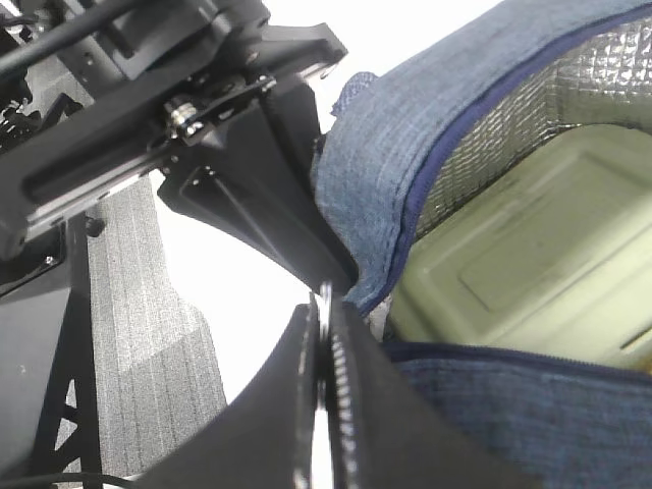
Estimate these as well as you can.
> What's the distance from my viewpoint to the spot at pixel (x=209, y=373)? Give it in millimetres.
1225 millimetres
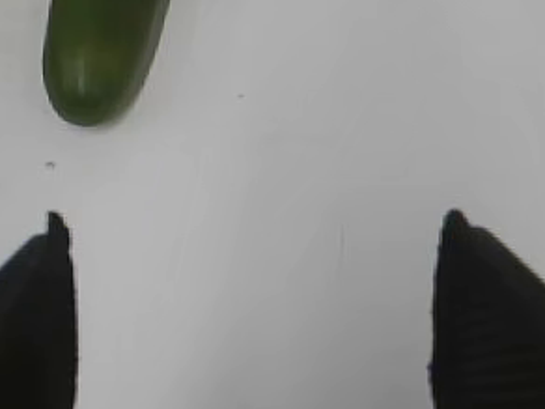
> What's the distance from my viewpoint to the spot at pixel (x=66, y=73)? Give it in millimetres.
358 millimetres
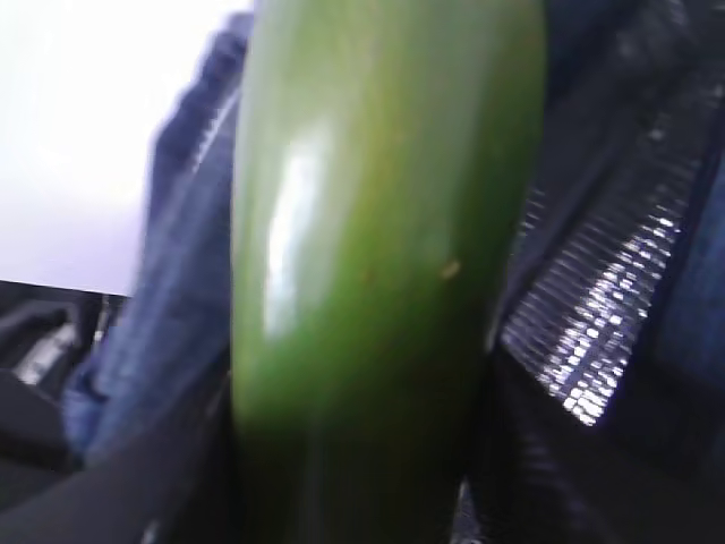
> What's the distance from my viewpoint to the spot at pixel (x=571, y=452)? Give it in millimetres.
75 millimetres
